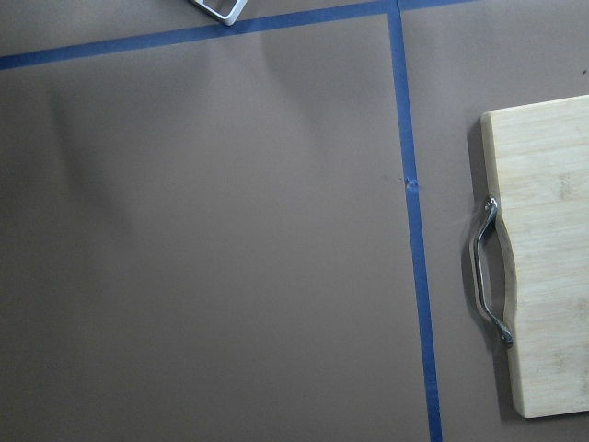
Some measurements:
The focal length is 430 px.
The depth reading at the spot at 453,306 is 33.7 cm.
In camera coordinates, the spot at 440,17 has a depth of 32.0 cm.
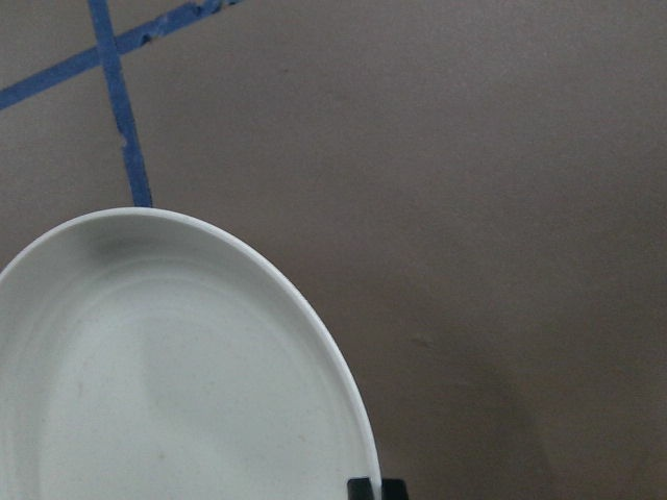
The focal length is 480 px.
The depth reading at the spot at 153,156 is 21.9 cm.
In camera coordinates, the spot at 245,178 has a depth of 20.7 cm.
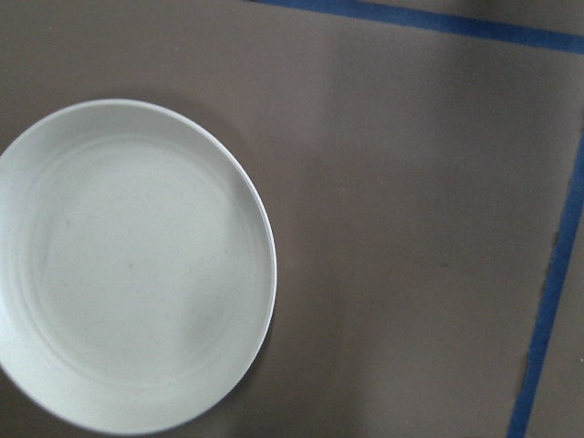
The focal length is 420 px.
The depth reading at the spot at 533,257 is 24.6 cm.
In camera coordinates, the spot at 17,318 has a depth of 26.8 cm.
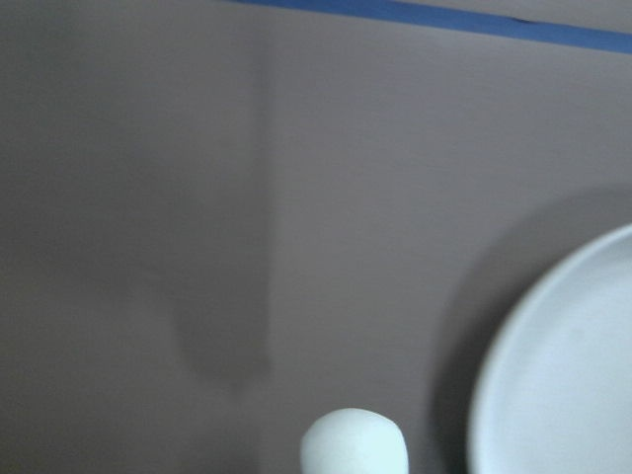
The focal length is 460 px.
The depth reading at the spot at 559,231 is 24.1 cm.
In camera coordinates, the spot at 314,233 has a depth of 22.9 cm.
